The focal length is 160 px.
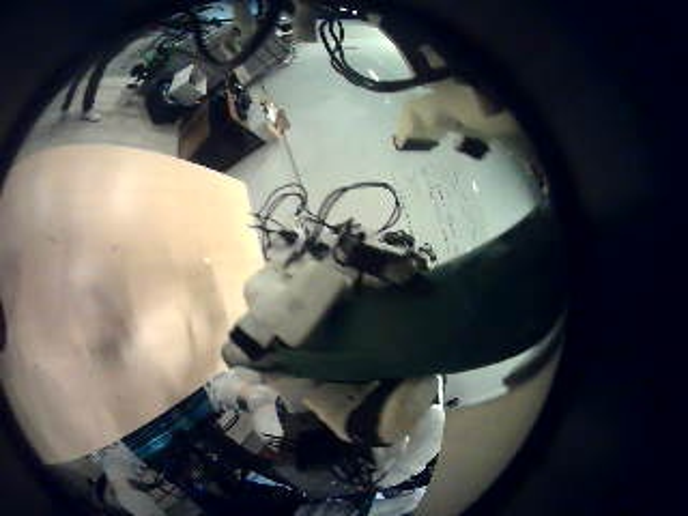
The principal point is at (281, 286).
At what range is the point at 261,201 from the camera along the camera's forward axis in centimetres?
122.9

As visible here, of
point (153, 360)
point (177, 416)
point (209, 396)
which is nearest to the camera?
point (153, 360)

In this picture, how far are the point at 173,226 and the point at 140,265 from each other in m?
0.156

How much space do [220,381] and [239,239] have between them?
0.558m

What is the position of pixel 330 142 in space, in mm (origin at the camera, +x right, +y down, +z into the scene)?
(356, -1031, 878)

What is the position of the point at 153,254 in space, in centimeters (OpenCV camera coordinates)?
(-33.5, -8.3, 35.3)

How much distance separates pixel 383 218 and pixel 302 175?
2.126ft

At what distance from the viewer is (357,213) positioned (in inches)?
35.49

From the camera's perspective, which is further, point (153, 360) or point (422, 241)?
point (422, 241)

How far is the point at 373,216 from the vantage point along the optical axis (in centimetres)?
86.1

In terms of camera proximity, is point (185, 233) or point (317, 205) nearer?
point (185, 233)

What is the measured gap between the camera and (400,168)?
2.317ft

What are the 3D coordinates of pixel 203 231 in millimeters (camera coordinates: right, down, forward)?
(-265, -190, 505)

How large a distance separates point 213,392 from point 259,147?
1.724 metres

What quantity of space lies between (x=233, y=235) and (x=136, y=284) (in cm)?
41.3

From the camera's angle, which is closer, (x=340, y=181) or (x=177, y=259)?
(x=177, y=259)

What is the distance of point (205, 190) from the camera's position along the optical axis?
522 mm

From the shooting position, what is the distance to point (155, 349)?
322 mm

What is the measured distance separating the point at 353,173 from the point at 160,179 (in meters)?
1.073

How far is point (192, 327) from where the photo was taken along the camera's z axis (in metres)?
0.425

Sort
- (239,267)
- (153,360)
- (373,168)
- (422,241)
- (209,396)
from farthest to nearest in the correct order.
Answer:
(373,168), (422,241), (239,267), (209,396), (153,360)

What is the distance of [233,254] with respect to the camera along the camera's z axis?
616 mm

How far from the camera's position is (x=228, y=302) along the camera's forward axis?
56.3cm
